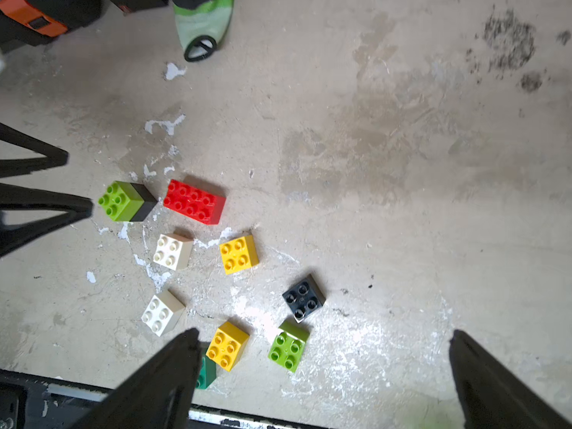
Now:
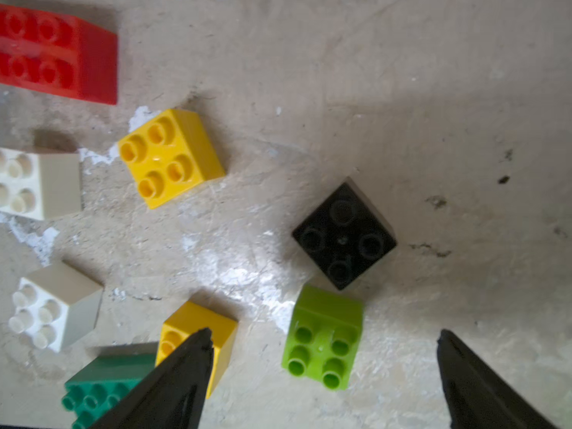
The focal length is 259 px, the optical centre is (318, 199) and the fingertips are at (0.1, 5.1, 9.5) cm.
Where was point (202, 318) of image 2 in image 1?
[233, 330]
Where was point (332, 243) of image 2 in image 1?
[297, 301]
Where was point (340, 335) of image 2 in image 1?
[295, 343]
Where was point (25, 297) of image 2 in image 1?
[155, 305]
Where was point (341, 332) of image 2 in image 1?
[296, 342]
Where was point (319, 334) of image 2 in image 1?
[286, 341]
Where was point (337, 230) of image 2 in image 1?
[300, 296]
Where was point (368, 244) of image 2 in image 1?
[311, 304]
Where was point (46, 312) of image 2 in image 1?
[163, 314]
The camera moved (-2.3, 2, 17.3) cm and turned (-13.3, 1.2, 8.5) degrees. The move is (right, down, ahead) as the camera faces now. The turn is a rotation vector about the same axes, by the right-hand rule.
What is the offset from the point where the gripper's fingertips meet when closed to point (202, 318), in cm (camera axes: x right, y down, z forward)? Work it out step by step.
Same point in image 1: (233, 330)
Lens distortion: small, but non-square pixels can throw off triangulation
Depth by eye ~ 13.8 cm
Right of the camera ~ -6.2 cm
Down from the camera ~ 6.0 cm
Offset = (right, down, depth) - fingertips = (-6.2, 6.0, 13.8) - (0.1, 5.1, 9.5) = (-6.3, 0.9, 4.3) cm
Between the fingers? no
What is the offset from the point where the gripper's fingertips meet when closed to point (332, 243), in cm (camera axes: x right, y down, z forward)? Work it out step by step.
Same point in image 1: (297, 301)
Lens distortion: small, but non-square pixels can throw off triangulation
Depth by eye ~ 10.8 cm
Right of the camera = (x - centre x) * depth / focal length = (332 - 318) * 10.8 / 259 = 0.6 cm
Down from the camera = (y - centre y) * depth / focal length = (243 - 199) * 10.8 / 259 = 1.8 cm
Offset = (right, down, depth) - fingertips = (0.6, 1.8, 10.8) - (0.1, 5.1, 9.5) = (0.5, -3.3, 1.3) cm
Between the fingers? no
